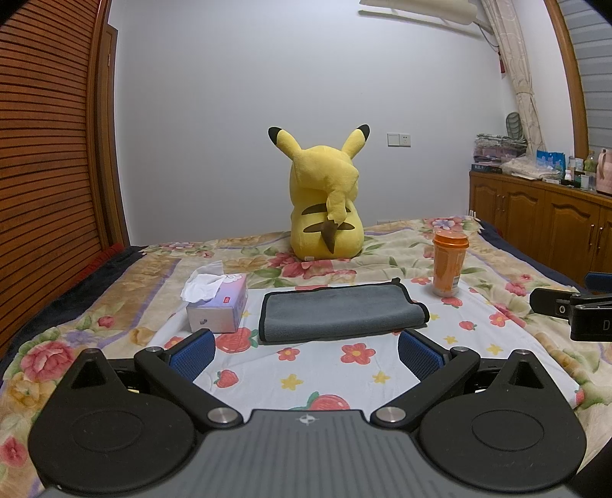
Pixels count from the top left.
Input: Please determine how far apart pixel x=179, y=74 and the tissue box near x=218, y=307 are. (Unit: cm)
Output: 182.2cm.
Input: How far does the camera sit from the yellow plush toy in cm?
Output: 85.6cm.
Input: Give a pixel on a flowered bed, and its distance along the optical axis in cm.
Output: x=356, y=368, 39.7cm
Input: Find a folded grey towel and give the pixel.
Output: x=340, y=312
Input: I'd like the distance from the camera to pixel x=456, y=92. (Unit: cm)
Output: 163.7cm.
